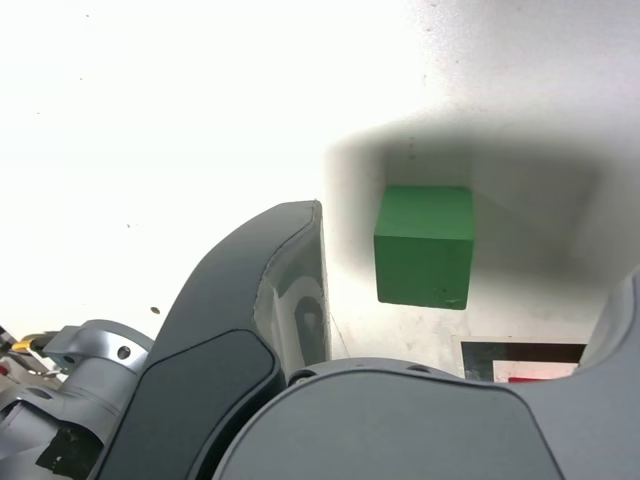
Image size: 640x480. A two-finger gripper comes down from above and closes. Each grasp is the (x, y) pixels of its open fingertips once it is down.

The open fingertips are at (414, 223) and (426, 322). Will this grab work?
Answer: No

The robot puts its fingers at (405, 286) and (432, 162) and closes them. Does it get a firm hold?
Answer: Yes

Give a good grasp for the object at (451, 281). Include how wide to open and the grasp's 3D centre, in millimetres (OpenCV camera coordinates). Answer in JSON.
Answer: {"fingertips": [[361, 230], [494, 235]], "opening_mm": 62, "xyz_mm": [52, -4, 188]}

